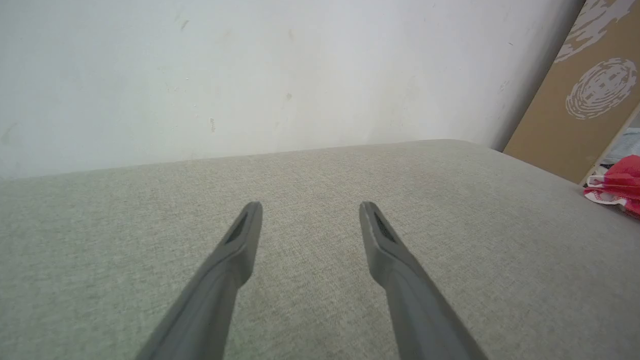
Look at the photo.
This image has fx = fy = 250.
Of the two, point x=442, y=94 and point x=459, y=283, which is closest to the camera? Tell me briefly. Pretty sure it's point x=459, y=283.
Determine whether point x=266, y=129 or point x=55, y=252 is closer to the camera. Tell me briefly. Point x=55, y=252, by the look of it.
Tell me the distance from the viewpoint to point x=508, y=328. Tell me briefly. Roughly 0.139 m from the viewpoint.
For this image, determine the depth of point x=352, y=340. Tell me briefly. I'd say 0.121 m.
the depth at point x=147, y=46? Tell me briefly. 0.271 m.
